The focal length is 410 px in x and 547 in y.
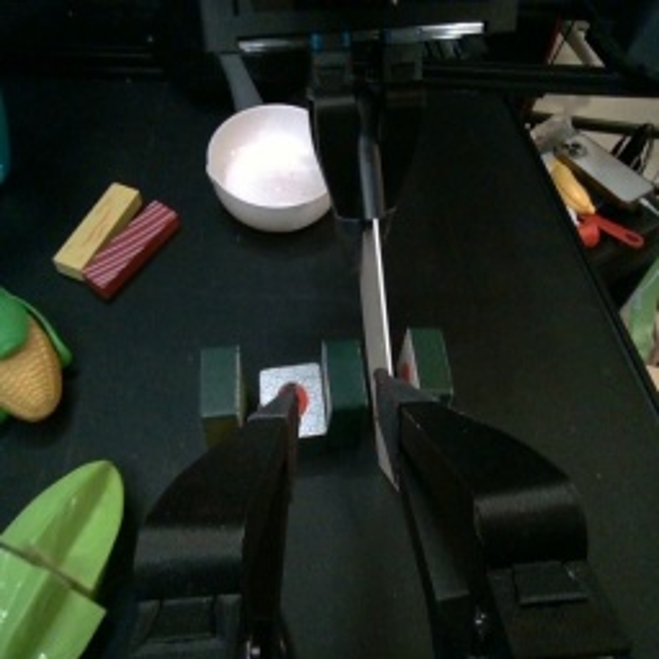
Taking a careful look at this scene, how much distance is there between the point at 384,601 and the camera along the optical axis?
0.223 meters

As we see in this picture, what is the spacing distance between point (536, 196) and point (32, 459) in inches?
17.32

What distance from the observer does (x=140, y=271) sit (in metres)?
0.318

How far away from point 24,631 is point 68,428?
0.364ft

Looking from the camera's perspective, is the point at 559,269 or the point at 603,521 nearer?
the point at 603,521

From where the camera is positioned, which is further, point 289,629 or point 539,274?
point 539,274

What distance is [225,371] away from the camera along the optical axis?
0.767ft

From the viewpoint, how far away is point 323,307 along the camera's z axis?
31.3 centimetres

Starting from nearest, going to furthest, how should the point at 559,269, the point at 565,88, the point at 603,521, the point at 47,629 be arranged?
the point at 47,629, the point at 603,521, the point at 559,269, the point at 565,88

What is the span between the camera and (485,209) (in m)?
0.377

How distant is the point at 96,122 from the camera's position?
1.315ft

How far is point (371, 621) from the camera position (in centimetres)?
21.9

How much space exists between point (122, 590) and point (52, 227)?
0.239 meters

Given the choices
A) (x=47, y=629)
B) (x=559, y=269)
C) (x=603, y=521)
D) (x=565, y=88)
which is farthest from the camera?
(x=565, y=88)

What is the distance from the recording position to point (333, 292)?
32.0 centimetres

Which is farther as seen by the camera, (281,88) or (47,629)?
(281,88)

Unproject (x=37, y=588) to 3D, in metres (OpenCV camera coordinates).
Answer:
(-0.124, 0.081, 0.169)

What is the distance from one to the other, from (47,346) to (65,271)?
2.95 inches

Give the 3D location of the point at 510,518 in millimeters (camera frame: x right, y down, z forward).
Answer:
(32, 25, 71)

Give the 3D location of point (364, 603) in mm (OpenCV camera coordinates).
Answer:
(19, 113, 222)

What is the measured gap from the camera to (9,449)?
0.812ft

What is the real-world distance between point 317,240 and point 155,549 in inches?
11.36

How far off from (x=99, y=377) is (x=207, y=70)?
0.878ft
